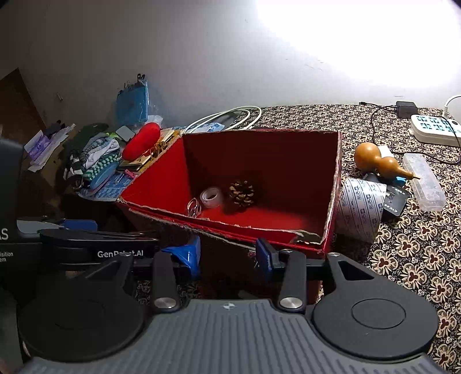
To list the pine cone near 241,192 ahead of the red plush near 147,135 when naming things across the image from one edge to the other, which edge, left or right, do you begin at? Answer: Right
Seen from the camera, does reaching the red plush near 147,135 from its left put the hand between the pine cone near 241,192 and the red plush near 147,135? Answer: No
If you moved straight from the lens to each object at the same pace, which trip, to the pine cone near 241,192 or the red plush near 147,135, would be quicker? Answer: The pine cone
